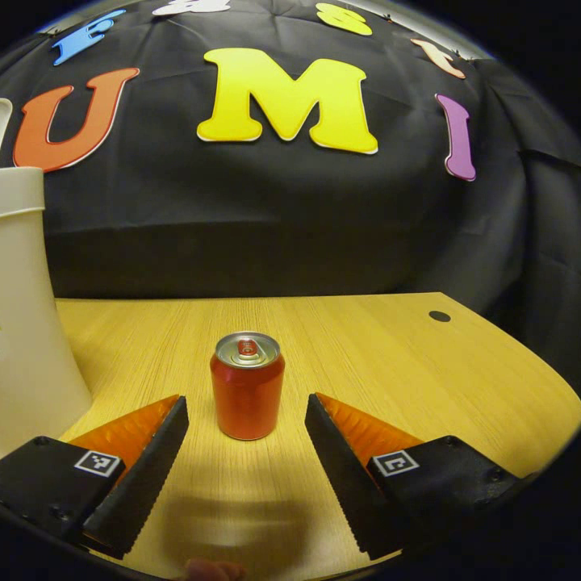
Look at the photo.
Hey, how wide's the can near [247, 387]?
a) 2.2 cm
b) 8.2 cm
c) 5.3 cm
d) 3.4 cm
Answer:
c
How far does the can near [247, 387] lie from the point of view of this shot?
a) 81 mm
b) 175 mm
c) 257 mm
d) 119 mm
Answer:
b
